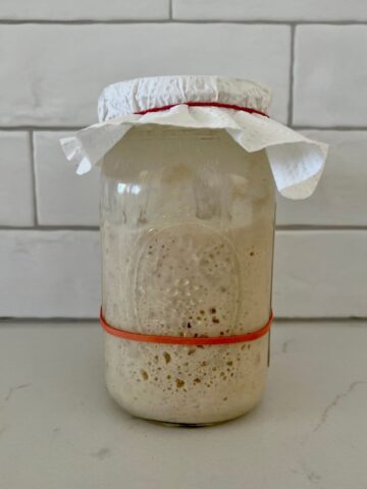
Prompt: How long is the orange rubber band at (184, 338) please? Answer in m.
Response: about 0.091 m

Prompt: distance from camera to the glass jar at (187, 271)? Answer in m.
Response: about 0.424 m

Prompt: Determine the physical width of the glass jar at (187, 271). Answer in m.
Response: about 0.094 m

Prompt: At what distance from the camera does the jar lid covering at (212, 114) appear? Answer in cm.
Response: about 40.4 cm

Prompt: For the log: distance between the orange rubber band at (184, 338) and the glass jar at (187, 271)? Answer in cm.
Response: about 3.8 cm

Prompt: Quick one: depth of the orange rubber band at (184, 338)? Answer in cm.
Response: about 42.6 cm

